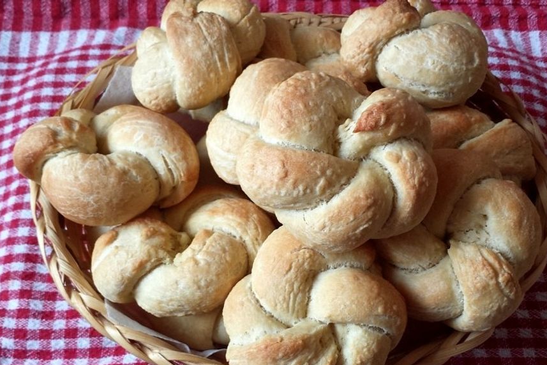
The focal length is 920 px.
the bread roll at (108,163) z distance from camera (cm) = 45.6
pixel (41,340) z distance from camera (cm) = 54.2
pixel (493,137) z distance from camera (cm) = 48.4
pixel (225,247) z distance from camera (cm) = 45.4
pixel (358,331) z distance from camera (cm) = 41.8
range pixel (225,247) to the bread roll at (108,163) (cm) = 7.2
